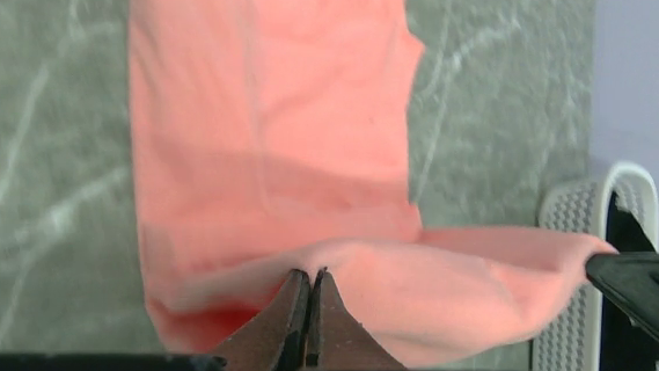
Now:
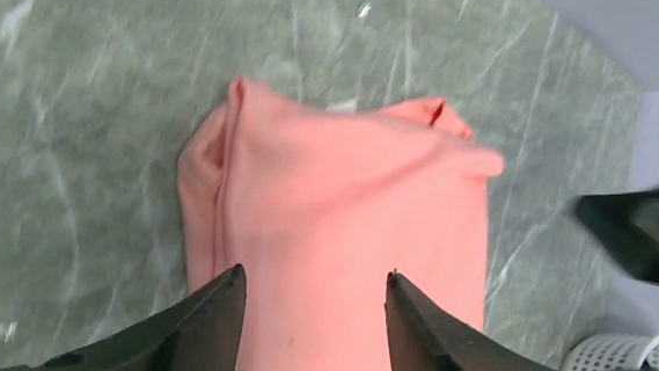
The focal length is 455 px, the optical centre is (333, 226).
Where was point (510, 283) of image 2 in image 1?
[466, 76]
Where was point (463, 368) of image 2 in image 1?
on the gripper
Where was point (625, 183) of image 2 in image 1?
[591, 44]
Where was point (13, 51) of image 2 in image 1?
out of view
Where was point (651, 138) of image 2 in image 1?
[613, 2]
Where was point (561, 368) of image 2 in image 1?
[539, 207]
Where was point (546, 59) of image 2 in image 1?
out of view
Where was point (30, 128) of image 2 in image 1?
out of view
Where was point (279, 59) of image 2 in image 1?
out of view
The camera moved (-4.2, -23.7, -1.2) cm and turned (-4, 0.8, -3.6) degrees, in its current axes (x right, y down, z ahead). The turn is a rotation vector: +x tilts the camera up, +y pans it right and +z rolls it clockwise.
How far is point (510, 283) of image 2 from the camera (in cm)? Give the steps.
Match in image 1: (466, 76)
Lens distortion: small
Without the rotation = (466, 76) rotated by (4, -0.8, 3.6) degrees = (473, 49)
Parallax in y = 49 - 283 = -234 px
Pixels from centre = 49 - 226 = -177 px
Depth = (focal length * move down - pixels from centre * move ahead) / parallax = (455 * (-23.7) - (-177) * (-1.2)) / (-234) = (-10783.5 - 212.4) / (-234) = -10995.9 / (-234) = 47.0 cm
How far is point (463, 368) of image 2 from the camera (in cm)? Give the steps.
Match in image 1: it moves with the camera, so can't triangulate
Depth by eye ~ 7.3 cm
